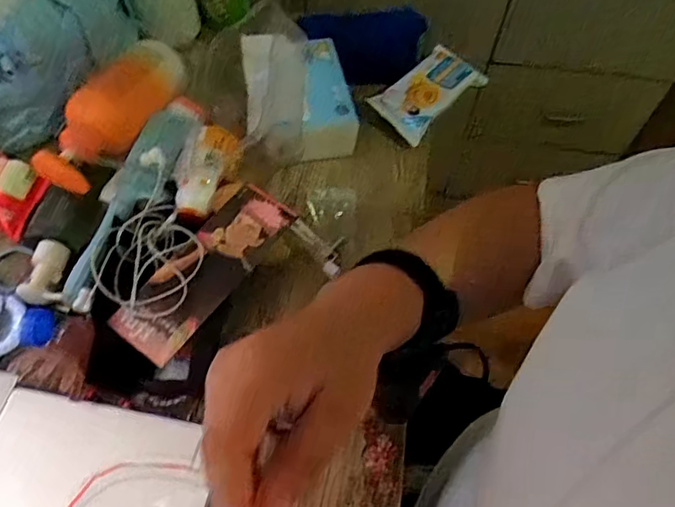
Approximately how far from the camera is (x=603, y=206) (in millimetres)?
351

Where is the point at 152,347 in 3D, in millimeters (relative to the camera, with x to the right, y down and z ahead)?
(-150, 76, 442)

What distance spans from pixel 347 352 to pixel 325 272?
0.748 feet

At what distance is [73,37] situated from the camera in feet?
1.768

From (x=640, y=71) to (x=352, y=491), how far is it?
83.8cm

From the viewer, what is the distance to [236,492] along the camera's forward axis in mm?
213

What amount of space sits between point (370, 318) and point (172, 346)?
0.679 ft

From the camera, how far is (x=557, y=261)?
366 millimetres

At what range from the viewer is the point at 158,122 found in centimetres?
53.9

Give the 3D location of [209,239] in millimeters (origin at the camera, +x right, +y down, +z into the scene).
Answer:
(-116, -13, 490)

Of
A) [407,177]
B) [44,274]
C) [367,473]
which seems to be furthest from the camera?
[407,177]

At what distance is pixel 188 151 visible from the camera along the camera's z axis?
53.3 centimetres

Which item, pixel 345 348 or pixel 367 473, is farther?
pixel 367 473

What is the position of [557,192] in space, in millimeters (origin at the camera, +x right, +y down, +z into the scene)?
(162, -45, 401)

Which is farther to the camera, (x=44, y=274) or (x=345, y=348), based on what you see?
(x=44, y=274)

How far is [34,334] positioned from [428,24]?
586mm

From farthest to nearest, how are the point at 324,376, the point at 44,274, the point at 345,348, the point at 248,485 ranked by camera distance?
1. the point at 44,274
2. the point at 345,348
3. the point at 324,376
4. the point at 248,485

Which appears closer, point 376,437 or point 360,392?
point 360,392

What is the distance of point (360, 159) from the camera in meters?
0.607

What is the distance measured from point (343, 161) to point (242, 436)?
0.431 meters

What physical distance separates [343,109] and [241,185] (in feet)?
0.486

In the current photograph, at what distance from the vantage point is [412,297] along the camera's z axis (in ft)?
1.061

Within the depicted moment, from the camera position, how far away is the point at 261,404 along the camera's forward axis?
224mm
